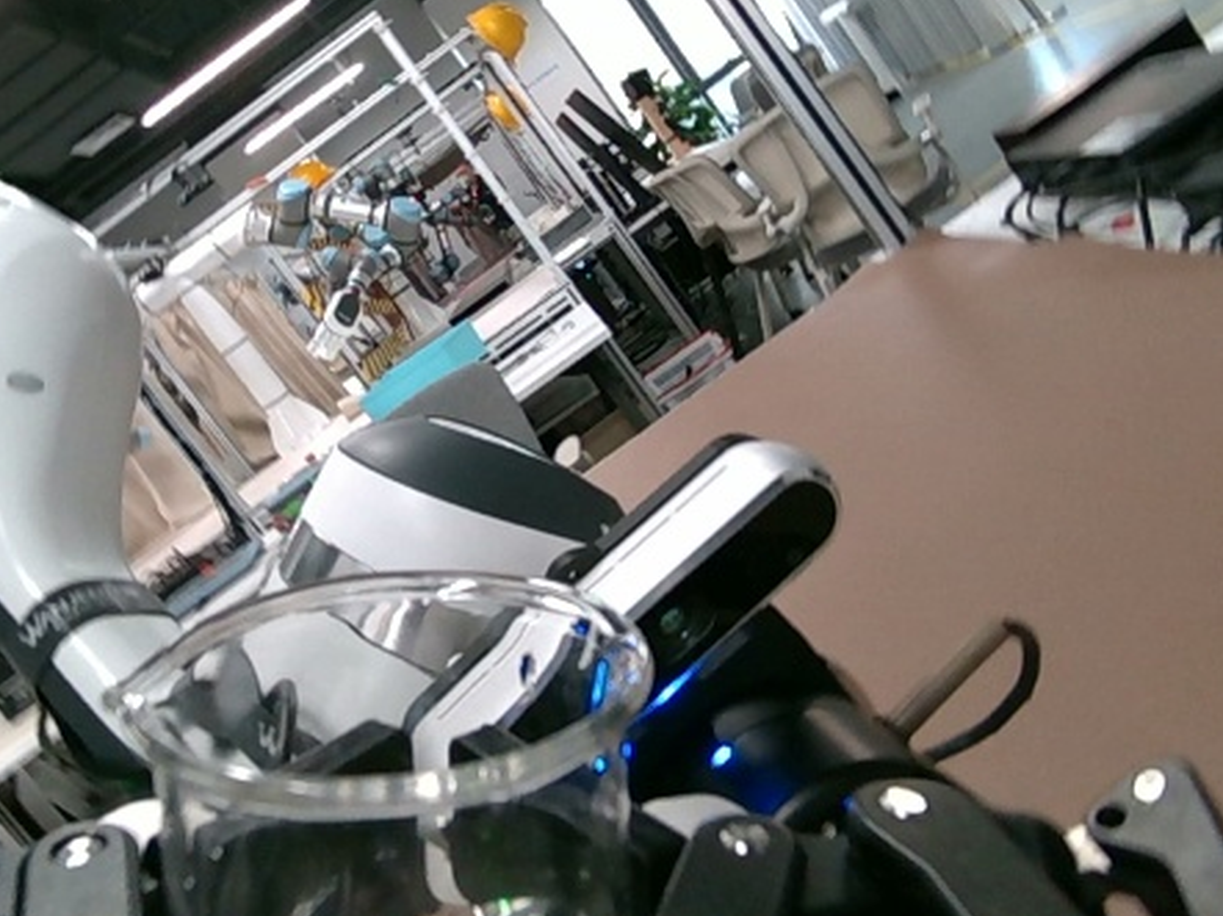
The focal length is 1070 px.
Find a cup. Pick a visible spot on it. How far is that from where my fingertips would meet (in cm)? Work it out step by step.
Where the fingertips would meet: pixel (439, 732), depth ~ 16.4 cm
Cup: pixel (377, 809), depth ~ 10.0 cm
Forward = object depth - fingertip depth = 10.0 - 16.4 = -6.4 cm
Right of the fingertips ~ -0.2 cm
Down from the fingertips ~ -1.6 cm
Straight-line distance = sqrt(forward**2 + right**2 + down**2) = sqrt((-6.4)**2 + (-0.2)**2 + (-1.6)**2) = 6.6 cm
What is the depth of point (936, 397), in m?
0.871
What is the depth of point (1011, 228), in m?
1.105
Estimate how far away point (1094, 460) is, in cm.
64.4
